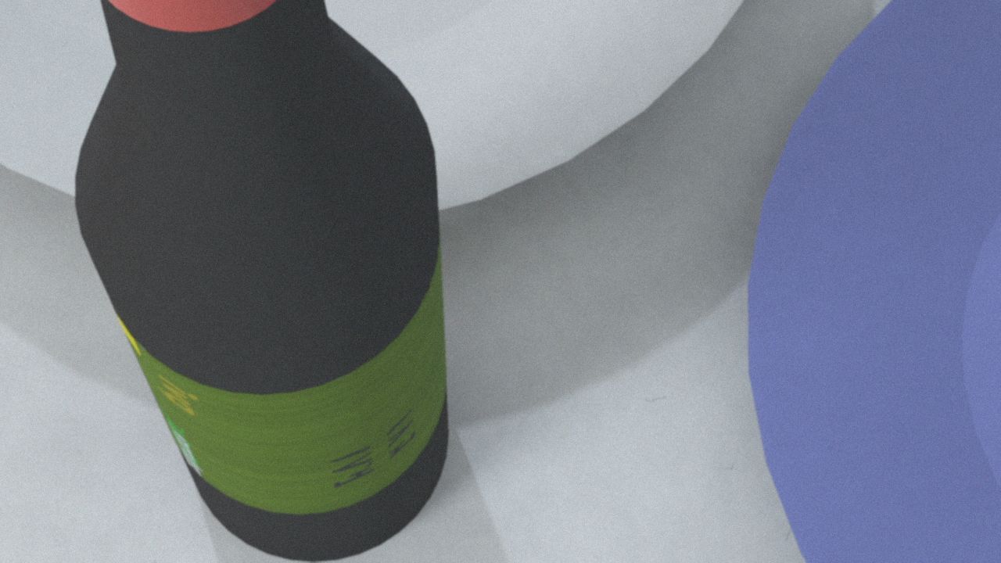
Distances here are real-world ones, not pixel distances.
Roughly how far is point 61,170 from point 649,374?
143 millimetres

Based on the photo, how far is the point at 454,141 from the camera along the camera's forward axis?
18.53 inches

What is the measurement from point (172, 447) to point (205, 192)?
0.17 meters

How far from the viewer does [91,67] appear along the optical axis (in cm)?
48.6

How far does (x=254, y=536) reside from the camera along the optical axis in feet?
1.44

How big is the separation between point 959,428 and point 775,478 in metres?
0.05

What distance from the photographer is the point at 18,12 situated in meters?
0.49

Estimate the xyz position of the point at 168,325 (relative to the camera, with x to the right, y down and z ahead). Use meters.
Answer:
(-0.053, 0.007, 0.322)

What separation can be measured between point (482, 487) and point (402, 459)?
5.2 cm

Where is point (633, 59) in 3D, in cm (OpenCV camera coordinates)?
(3.2, -5.2, 47.5)

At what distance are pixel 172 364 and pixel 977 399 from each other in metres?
0.20

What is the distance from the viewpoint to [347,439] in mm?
376

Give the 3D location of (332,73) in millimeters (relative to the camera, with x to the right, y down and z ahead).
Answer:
(-24, -30, 294)

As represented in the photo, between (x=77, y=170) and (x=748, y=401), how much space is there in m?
0.19

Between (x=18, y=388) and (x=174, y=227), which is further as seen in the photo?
(x=18, y=388)

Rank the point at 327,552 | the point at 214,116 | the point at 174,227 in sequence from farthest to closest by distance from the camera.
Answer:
the point at 327,552, the point at 174,227, the point at 214,116

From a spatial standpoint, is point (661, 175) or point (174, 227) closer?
point (174, 227)

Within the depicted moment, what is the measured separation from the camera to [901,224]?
47.1 cm

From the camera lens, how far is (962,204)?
1.565 feet

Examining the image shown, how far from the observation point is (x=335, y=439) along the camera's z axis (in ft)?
1.22

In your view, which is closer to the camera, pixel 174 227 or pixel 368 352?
pixel 174 227

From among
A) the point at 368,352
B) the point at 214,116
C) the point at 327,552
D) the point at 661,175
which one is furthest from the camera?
the point at 661,175

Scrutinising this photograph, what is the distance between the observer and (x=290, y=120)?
287 millimetres
